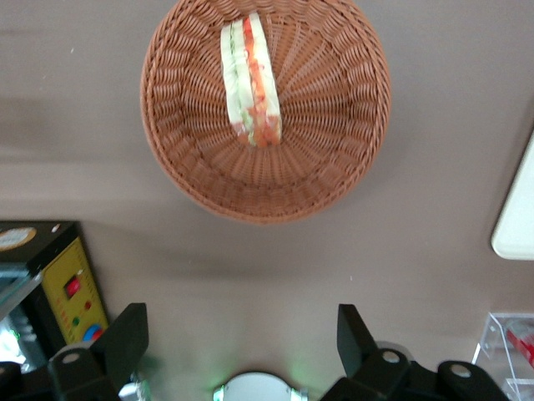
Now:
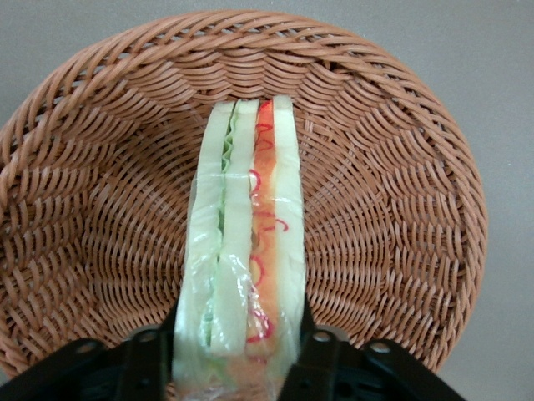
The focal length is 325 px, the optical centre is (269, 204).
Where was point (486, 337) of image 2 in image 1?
[437, 116]
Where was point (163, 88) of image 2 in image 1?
[193, 29]
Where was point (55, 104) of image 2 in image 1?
[155, 53]
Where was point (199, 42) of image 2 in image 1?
[198, 1]
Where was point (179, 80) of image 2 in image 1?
[198, 23]
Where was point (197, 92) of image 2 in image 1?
[209, 26]
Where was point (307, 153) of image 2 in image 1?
[273, 35]
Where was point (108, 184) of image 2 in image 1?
[187, 90]
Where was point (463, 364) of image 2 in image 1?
[428, 140]
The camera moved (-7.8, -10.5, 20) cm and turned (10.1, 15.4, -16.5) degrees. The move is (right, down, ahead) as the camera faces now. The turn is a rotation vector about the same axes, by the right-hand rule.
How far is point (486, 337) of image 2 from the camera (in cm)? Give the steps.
Same point in image 1: (437, 116)
Lens distortion: small
With the camera's turn undone = (437, 116) rotated by (-10.1, -15.4, 16.5) degrees = (344, 214)
Parallax in x = 344 − 486 = -142 px
Pixels from centre = 344 − 269 = 75 px
Depth = (focal length × move right − pixels from centre × move ahead) / parallax = (325 × (-7.8) − 75 × 20) / (-142) = (-2535 − 1500) / (-142) = -4035 / (-142) = 28.4 cm
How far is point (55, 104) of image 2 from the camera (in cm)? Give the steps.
Same point in image 1: (155, 53)
Lens distortion: small
With the camera's turn undone = (155, 53) rotated by (-10.1, -15.4, 16.5) degrees = (104, 65)
Parallax in x = 104 − 55 = 49 px
Pixels from centre = 104 − 269 = -165 px
Depth = (focal length × move right − pixels from centre × move ahead) / parallax = (325 × (-7.8) − (-165) × 20) / 49 = (-2535 − (-3300)) / 49 = 765 / 49 = 15.6 cm
